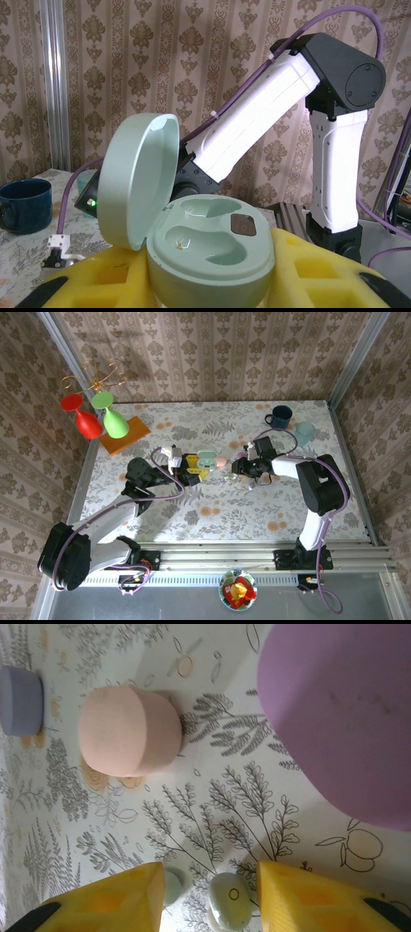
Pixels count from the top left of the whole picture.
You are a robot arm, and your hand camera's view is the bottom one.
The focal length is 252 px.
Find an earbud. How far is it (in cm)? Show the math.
Pixel: (230, 907)
Endpoints: (210, 906), (249, 897)
Size in pixels = sqrt((249 - 210)**2 + (906 - 897)**2) = 40 px
Real size ~ 1.6 cm
Distance = focal length * real size / size in pixels = 252 * 1.6 / 40 = 10.1 cm
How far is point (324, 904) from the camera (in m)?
0.07
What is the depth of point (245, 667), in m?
0.10
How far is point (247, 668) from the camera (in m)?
0.10
